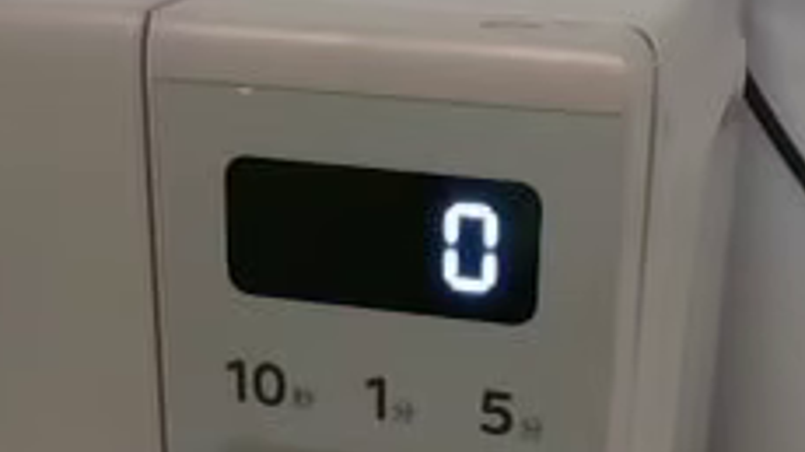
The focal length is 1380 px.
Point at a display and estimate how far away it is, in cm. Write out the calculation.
Position in the image: (442, 247)
Edges: (228, 227), (535, 255)
Apparent size = √((535 − 228)² + (255 − 227)²) = 308 px
Real size ≈ 5.1 cm
Distance from the camera = focal length × real size ÷ apparent size = 1380 × 5.1 ÷ 308 = 22.9 cm
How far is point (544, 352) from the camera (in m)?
0.222
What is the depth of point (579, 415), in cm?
22.5
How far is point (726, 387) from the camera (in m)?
0.537
